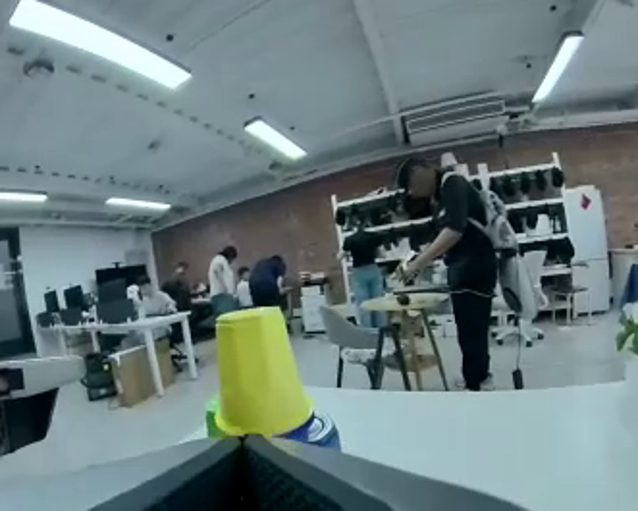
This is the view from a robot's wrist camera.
Depth difference? the spot at (79, 80) vs. the spot at (234, 402).
The gap is 1.56 m.
Depth difference? the spot at (116, 326) vs. the spot at (284, 26).
The gap is 0.31 m.
Depth difference? the spot at (176, 168) vs. the spot at (290, 436).
The gap is 3.91 m.
depth from camera for the spot at (349, 64)
Estimated at 2.71 m.
Could you work out the distance between the spot at (290, 436) and the spot at (79, 80)?
That's roughly 2.91 m.
Compute the norm of the vector from the spot at (234, 402) to the spot at (116, 326).
approx 2.96 m
Calculate the distance from the spot at (176, 168) to the spot at (349, 64).
Looks like 2.87 m.
